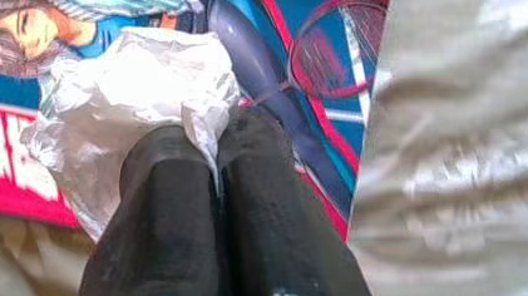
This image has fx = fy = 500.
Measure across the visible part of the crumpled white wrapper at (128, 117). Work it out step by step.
Physical size ≈ 4.8 cm
Endpoints: (48, 168), (228, 56)
Size in the image = √((228 − 48)² + (168 − 56)²) = 212 px
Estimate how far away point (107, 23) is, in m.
0.255
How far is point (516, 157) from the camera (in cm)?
24.7
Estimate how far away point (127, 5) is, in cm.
25.4
